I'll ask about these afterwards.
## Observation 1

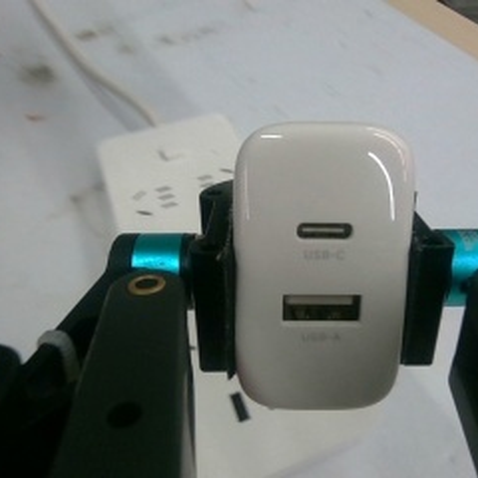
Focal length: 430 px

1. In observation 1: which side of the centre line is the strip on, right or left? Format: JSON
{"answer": "left"}
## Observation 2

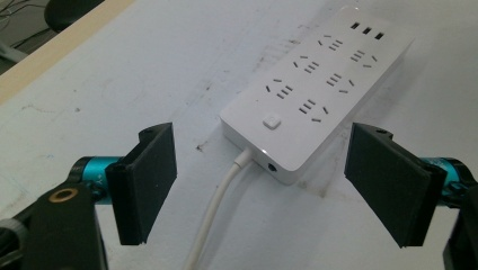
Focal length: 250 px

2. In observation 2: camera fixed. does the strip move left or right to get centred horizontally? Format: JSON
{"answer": "left"}
